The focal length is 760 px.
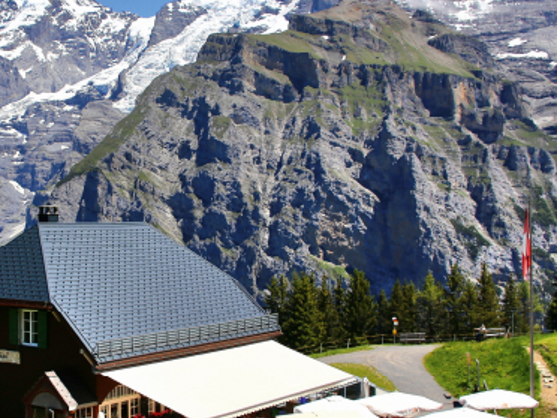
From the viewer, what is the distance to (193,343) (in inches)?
1244

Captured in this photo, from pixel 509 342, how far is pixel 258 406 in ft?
91.7

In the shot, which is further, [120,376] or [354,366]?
[354,366]

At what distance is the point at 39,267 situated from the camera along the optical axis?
3056 cm

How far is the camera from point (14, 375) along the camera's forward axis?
29768 millimetres

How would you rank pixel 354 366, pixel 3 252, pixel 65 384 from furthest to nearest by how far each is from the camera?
pixel 354 366, pixel 3 252, pixel 65 384

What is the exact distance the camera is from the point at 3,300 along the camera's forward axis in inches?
1178

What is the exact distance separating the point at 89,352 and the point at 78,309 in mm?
2530

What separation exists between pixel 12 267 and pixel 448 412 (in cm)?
1835

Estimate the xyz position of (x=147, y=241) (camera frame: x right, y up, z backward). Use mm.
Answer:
(-6486, -1662, -36815)

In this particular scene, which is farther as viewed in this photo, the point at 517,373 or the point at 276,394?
the point at 517,373

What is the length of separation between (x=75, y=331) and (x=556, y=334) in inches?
1615

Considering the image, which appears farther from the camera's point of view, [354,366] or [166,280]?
[354,366]

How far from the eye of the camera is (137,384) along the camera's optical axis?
27.2m

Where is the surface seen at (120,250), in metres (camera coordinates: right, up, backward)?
(-7.41, -2.00, -34.81)

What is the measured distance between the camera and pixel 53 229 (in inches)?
1304

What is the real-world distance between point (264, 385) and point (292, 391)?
3.93ft

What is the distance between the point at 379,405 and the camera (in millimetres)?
30742

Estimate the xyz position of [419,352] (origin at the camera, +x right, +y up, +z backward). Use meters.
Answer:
(11.37, -11.84, -63.68)

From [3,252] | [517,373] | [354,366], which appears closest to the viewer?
[3,252]

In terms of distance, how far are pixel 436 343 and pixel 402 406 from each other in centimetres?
4541

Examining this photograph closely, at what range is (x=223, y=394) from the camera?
92.4ft

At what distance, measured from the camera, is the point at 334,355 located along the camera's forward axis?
64301 mm
